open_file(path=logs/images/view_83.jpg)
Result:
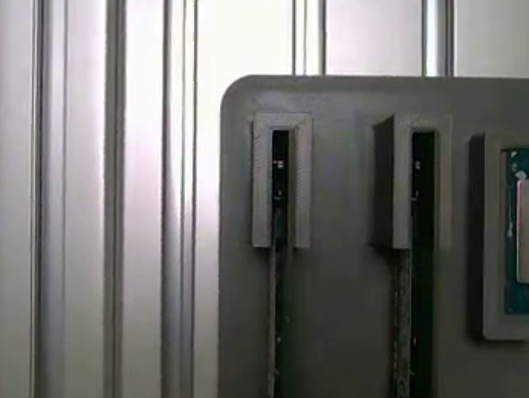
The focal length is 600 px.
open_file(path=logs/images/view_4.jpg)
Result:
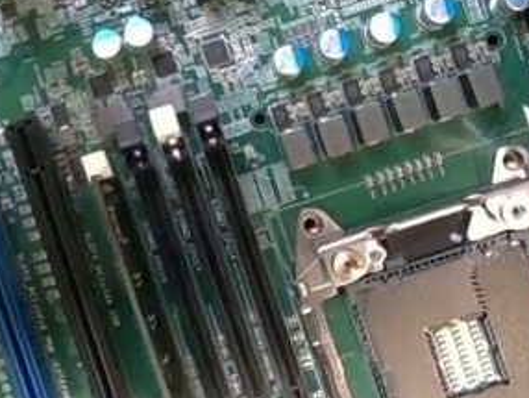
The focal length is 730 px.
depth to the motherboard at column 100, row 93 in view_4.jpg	20 cm
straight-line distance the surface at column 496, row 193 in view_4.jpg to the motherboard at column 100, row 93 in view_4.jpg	11 cm
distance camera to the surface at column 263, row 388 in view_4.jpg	21 cm
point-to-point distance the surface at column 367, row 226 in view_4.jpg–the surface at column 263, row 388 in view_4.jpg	5 cm
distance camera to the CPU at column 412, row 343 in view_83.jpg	16 cm
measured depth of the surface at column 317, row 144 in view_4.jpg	21 cm
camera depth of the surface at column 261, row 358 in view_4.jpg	21 cm
